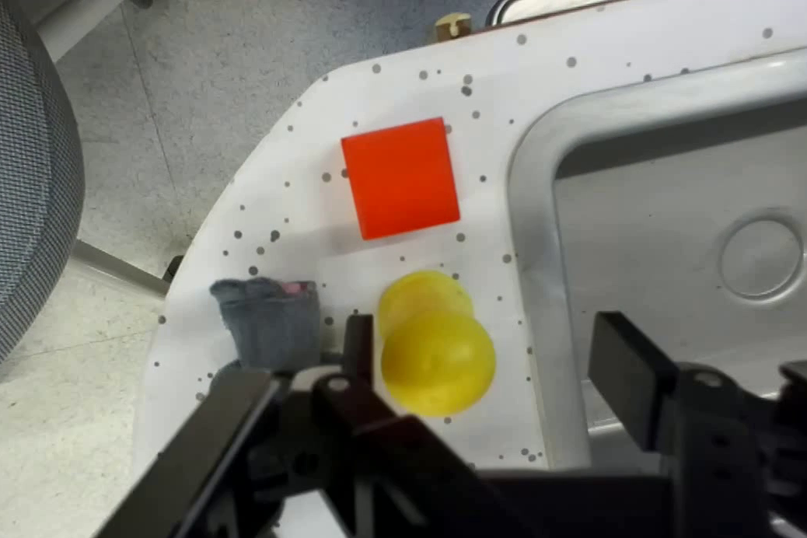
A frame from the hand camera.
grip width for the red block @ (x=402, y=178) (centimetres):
2.8
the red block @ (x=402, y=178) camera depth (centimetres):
15.8
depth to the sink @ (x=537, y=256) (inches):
7.5
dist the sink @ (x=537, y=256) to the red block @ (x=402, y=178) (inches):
2.3
